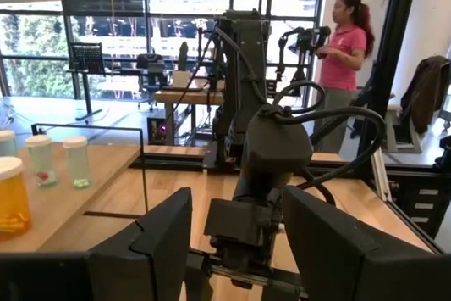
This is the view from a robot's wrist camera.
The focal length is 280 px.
If I'm looking through this camera, how far away is the bottle at (x=37, y=142)?
Answer:
32.0 centimetres
Work out how long the bottle at (x=37, y=142) is.
Answer:
6.3 centimetres
